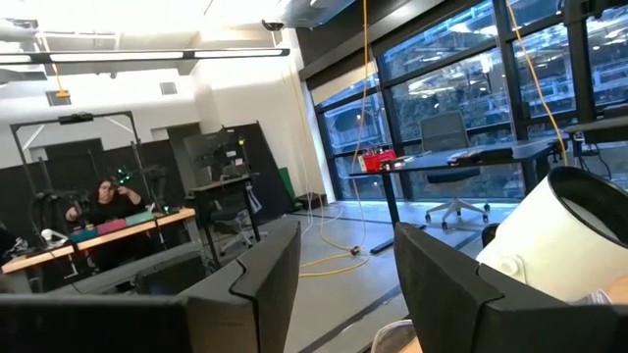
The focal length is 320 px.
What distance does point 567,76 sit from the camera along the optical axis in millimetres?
2871

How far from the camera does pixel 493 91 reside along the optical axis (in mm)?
3327

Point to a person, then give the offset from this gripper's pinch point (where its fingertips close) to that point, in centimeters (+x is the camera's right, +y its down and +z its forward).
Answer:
(103,200), offset (-183.2, 15.7, 258.0)

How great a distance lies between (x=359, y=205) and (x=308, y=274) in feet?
7.109

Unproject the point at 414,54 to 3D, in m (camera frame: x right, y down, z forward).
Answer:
(1.197, -1.540, 3.877)

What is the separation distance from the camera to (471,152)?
6.930 feet

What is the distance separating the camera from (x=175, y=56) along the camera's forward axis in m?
3.587

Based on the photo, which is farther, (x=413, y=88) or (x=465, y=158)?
(x=413, y=88)

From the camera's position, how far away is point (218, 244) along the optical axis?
3638 mm

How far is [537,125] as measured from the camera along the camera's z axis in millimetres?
3102

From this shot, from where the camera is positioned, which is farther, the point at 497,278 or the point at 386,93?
the point at 386,93

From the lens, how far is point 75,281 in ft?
7.398

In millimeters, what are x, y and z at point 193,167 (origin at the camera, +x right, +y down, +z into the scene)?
(-1153, -120, 2970)

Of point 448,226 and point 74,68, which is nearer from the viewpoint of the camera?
point 448,226

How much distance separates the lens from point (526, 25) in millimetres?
2988

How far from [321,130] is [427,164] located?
125.93 inches

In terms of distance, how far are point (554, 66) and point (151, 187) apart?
3.896 meters

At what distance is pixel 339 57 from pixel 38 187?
12.562ft
